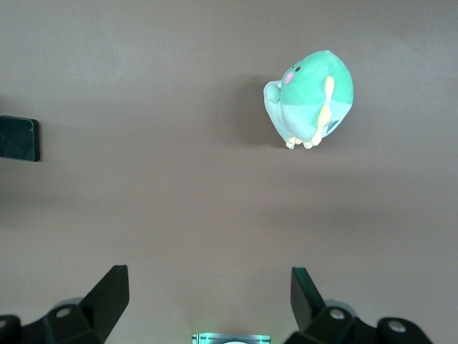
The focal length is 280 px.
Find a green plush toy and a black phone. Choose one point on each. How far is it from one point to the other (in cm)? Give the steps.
Green plush toy: at (308, 103), depth: about 37.9 cm
Black phone: at (19, 139), depth: about 54.4 cm
Difference across the image: about 52.6 cm
Depth difference = 54.4 - 37.9 = 16.5 cm
Straight-line distance = sqrt(difference across the image^2 + depth difference^2) = sqrt(52.6^2 + 16.5^2) = 55.1 cm
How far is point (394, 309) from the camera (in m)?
0.656
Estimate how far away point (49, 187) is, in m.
0.581
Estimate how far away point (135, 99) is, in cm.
54.2
